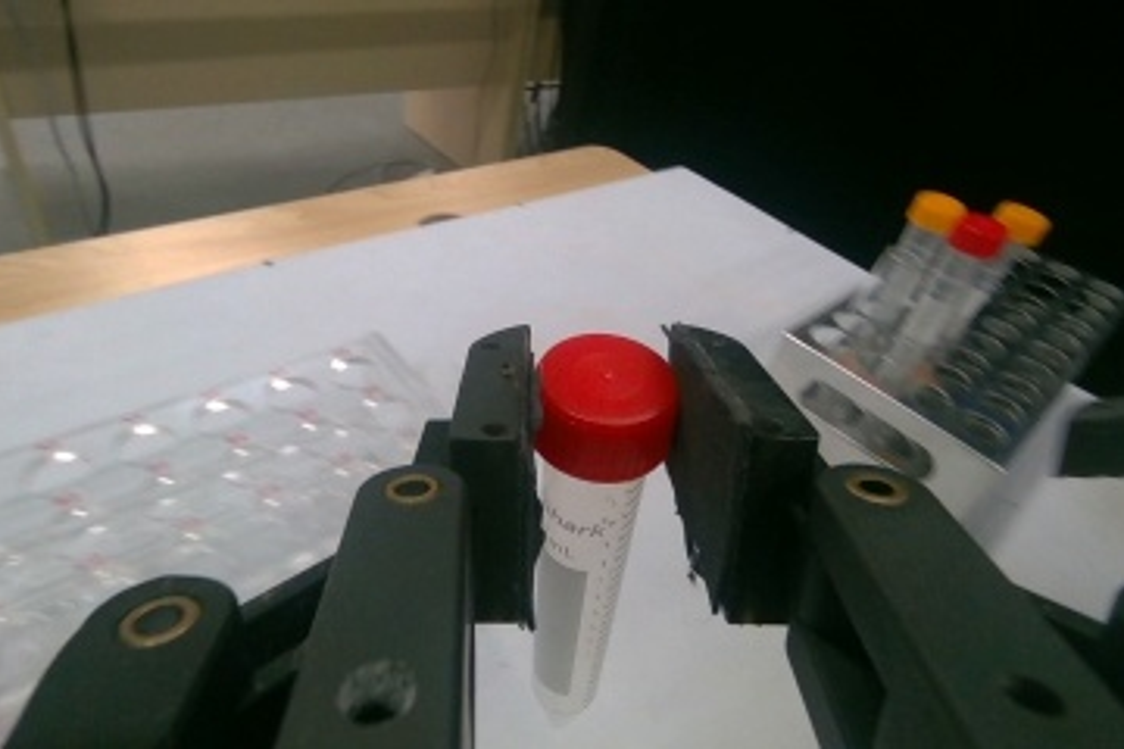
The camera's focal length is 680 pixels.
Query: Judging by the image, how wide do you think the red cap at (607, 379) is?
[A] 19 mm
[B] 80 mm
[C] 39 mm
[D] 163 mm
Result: A
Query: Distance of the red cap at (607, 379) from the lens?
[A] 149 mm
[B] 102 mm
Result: B
